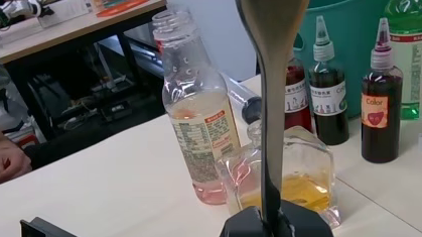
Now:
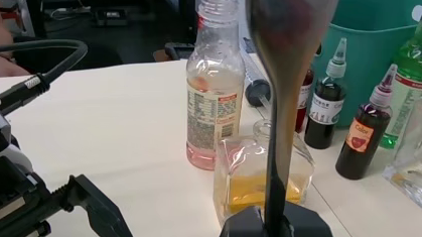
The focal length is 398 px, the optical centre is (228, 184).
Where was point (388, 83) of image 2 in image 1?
[384, 40]
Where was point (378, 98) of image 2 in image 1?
[379, 61]
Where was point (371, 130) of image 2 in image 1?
[385, 99]
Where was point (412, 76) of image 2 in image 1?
[410, 30]
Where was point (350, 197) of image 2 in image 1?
[390, 181]
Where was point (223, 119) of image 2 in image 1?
[218, 141]
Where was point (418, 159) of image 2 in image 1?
out of view
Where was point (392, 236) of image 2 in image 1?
out of view
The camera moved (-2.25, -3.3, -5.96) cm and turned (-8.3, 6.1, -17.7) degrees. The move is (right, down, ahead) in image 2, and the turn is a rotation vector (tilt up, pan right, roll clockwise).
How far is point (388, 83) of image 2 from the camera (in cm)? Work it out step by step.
In image 1: (384, 40)
Lens distortion: small
Corrected for the turn = (384, 40) rotated by (8.3, -6.1, 17.7) degrees = (390, 30)
Disparity in y = 30 - 83 = -53 px
Pixels from centre = 30 - 184 = -154 px
Depth = (focal length · move down - pixels from centre · move ahead) / disparity = (398 · (-3.3) - (-154) · (-5.96)) / (-53) = (-1313.4 - 917.84) / (-53) = -2231.24 / (-53) = 42.1 cm
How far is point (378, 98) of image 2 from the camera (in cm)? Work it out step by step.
In image 1: (379, 61)
Lens distortion: small
Corrected for the turn = (379, 61) rotated by (8.3, -6.1, 17.7) degrees = (378, 49)
Disparity in y = 49 - 98 = -49 px
Pixels from centre = 49 - 184 = -135 px
Depth = (focal length · move down - pixels from centre · move ahead) / disparity = (398 · (-3.3) - (-135) · (-5.96)) / (-49) = (-1313.4 - 804.6) / (-49) = -2118 / (-49) = 43.2 cm
